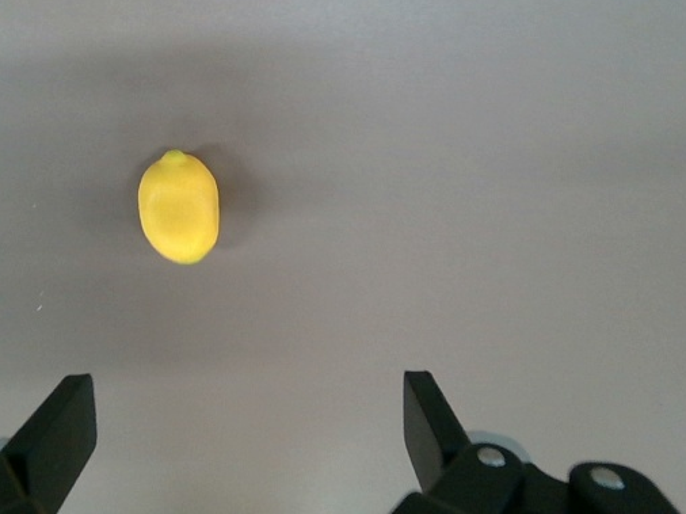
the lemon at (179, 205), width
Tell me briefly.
Looks like 6 centimetres.
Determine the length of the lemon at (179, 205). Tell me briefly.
9 centimetres end to end.
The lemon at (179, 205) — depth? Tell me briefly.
Depth: 39 centimetres.
